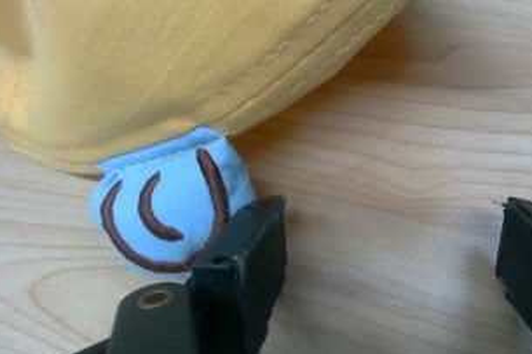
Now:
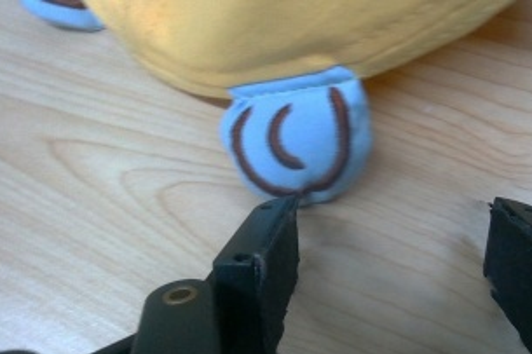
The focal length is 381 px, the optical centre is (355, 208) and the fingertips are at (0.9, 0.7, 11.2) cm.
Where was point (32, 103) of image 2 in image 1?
out of view
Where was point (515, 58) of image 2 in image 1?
[407, 95]
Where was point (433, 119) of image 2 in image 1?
[331, 165]
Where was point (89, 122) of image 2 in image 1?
out of view
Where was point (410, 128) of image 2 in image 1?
[309, 177]
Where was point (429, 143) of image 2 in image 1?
[330, 190]
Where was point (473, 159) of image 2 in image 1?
[376, 200]
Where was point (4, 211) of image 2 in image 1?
out of view
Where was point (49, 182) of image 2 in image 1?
out of view
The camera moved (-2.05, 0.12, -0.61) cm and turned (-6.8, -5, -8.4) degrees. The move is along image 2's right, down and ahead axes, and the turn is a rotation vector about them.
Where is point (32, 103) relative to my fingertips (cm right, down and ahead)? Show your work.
Match in image 1: out of view, so can't triangulate
Depth ≈ 13.6 cm
Right of the camera ≈ -11.7 cm
Down from the camera ≈ -3.8 cm
From the fingertips = (right, down, depth) − fingertips = (-11.7, -3.8, 13.6) − (0.9, 0.7, 11.2) = (-12.6, -4.5, 2.4) cm
Between the fingers? no
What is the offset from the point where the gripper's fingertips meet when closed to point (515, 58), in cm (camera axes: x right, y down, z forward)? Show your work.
Match in image 1: (407, 95)
Lens distortion: small
With the camera's turn undone = (407, 95) rotated by (6.8, 5, 8.4) degrees = (465, 53)
Shift in x = 465 − 515 = -50 px
Pixels from centre = 465 − 355 = 110 px
Depth = (focal length × move right − pixels from centre × move ahead) ÷ shift = (381 × (-2.05) − 110 × (-0.61)) ÷ (-50) = (-781.05 − (-67.1)) ÷ (-50) = -713.95 ÷ (-50) = 14.3 cm
Right of the camera = (x − centre x) × depth ÷ focal length = (515 − 355) × 14.3 ÷ 381 = 6.0 cm
Down from the camera = (y − centre y) × depth ÷ focal length = (58 − 208) × 14.3 ÷ 381 = -5.6 cm
From the fingertips = (right, down, depth) − fingertips = (6.0, -5.6, 14.3) − (0.9, 0.7, 11.2) = (5.1, -6.3, 3.1) cm
Between the fingers? no
